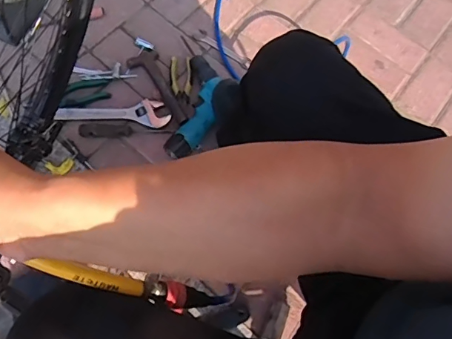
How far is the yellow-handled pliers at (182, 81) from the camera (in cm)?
97.4
